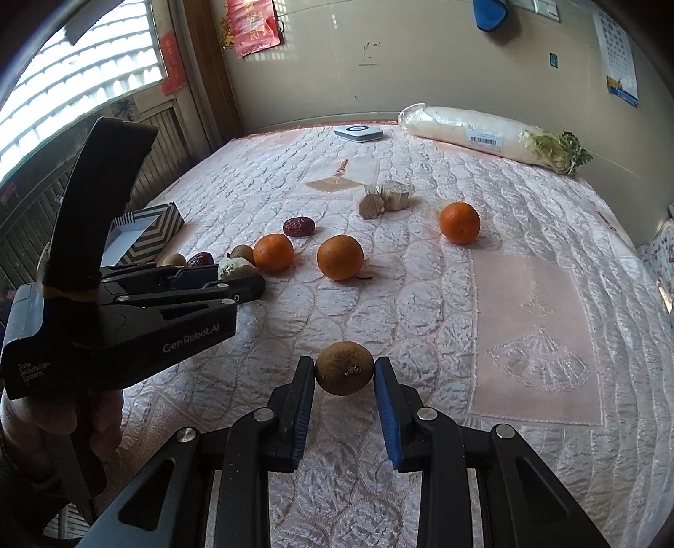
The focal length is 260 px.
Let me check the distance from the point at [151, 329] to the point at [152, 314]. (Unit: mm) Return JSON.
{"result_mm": 12}

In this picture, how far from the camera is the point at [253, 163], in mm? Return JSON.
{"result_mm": 403}

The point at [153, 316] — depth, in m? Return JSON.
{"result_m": 0.087}

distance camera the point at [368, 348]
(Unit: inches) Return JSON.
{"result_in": 5.7}

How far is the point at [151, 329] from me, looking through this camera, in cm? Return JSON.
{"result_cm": 8.0}

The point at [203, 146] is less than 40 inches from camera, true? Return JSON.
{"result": true}

